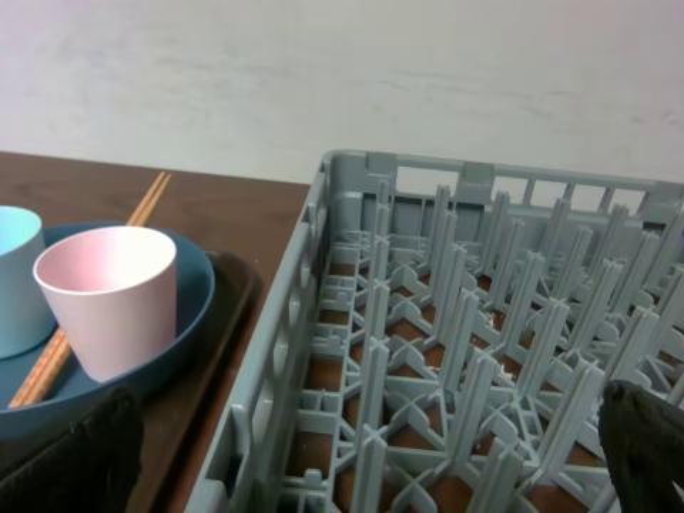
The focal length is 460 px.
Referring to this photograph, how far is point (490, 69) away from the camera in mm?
508

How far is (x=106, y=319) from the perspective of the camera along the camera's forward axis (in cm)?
26.1

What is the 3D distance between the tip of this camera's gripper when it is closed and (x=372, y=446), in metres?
0.10

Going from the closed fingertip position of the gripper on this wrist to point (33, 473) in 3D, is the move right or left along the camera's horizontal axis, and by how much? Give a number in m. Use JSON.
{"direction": "left", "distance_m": 0.049}

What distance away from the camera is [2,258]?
10.79 inches

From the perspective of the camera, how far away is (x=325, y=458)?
26.9 cm

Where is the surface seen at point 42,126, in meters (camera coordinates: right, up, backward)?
(-0.393, 0.171, -0.617)

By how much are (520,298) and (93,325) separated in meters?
0.28

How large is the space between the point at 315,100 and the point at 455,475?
43.7 cm

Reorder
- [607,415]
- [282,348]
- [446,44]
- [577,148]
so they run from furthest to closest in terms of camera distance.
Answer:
1. [577,148]
2. [446,44]
3. [282,348]
4. [607,415]

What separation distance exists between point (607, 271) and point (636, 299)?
0.11 m

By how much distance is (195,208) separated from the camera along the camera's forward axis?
1.757 feet

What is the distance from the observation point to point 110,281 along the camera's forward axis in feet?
1.03

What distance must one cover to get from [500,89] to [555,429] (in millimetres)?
398

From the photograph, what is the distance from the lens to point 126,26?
0.54 meters

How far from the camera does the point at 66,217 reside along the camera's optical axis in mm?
499

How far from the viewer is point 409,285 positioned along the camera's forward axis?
0.41 meters

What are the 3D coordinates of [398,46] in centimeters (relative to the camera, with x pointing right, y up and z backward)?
(6.3, 23.4, -51.0)

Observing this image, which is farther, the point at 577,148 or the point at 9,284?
the point at 577,148

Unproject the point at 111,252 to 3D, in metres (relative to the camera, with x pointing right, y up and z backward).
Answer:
(-0.151, 0.002, -0.308)

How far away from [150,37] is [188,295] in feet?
1.17

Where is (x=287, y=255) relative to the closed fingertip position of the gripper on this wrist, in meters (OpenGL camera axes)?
(-0.036, 0.035, -0.180)

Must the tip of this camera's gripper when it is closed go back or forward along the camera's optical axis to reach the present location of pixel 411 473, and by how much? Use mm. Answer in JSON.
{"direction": "forward", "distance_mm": 160}

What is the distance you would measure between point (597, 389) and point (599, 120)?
41.1 centimetres

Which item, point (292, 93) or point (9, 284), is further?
point (292, 93)

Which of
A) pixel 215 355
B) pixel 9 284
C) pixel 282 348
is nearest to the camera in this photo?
pixel 282 348

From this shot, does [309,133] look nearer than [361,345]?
No
